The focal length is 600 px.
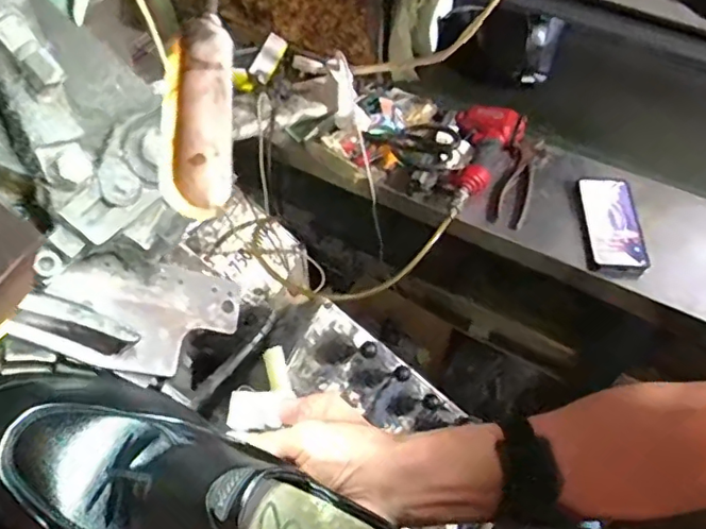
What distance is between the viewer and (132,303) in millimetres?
467

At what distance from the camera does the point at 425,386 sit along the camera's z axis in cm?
91.3

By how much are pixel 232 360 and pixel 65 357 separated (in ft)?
0.950

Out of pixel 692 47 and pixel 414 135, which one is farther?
pixel 692 47

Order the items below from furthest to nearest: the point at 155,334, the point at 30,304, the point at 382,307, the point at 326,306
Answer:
the point at 382,307, the point at 326,306, the point at 155,334, the point at 30,304

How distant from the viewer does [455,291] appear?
1.599 meters

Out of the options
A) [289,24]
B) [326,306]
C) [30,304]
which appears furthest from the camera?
[289,24]

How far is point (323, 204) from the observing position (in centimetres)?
175.7

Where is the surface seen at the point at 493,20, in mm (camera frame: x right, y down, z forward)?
(267, -462, 1141)

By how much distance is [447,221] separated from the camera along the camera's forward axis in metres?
0.998

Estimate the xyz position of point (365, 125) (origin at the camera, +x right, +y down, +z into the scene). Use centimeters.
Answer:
(2.1, -24.1, 104.4)

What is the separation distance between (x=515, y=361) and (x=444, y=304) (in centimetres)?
24.4

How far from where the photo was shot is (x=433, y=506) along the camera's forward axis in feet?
1.319

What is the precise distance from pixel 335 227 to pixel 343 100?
2.488 feet

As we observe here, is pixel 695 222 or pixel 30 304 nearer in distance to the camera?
pixel 30 304

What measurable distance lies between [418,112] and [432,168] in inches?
6.41

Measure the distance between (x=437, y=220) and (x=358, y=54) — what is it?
37.7 centimetres

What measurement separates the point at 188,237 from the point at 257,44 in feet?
1.470

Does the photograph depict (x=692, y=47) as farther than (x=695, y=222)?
Yes

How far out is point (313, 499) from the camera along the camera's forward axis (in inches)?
13.00

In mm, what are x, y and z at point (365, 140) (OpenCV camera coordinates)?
(22, -219, 1063)

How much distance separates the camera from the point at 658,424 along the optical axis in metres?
0.409

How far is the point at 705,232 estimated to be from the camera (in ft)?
2.977
